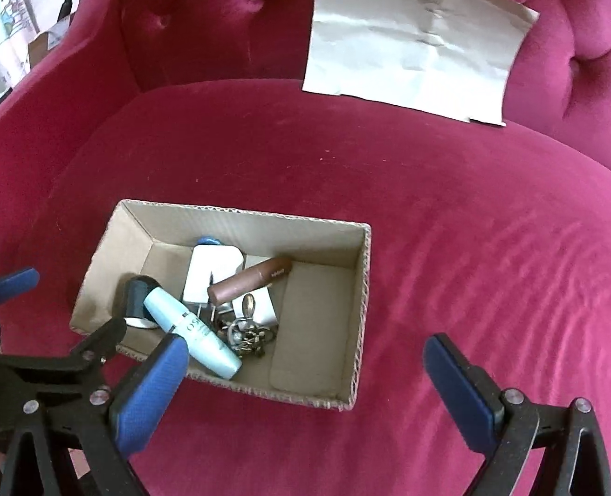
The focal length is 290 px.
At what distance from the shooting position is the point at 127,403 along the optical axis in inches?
2.40

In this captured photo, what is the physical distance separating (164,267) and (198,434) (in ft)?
0.51

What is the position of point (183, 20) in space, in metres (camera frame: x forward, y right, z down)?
(0.346, -0.211, -0.394)

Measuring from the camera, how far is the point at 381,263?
245 mm

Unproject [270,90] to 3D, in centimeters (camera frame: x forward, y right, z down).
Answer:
(38.1, -5.3, -23.6)

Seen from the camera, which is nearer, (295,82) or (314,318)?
(314,318)

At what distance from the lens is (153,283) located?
224 millimetres

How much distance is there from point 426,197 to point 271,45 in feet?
1.11

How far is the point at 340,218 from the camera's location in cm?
26.7

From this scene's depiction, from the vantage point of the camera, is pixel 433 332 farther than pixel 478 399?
Yes

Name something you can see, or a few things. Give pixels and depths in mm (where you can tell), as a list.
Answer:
- open cardboard box (242, 233): 221 mm
- printed cloth (0, 18)
- brown tube (251, 280): 212 mm
- white block (212, 271): 220 mm
- pink velvet seat (477, 233): 251 mm
- light blue bottle (194, 333): 192 mm

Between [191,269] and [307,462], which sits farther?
[191,269]

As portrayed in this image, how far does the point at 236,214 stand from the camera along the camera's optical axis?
201 millimetres

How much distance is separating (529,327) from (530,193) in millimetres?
168

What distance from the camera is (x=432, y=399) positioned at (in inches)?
7.45

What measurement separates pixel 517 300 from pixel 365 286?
0.18m

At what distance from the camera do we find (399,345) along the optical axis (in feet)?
0.70

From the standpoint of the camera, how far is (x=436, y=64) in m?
0.32
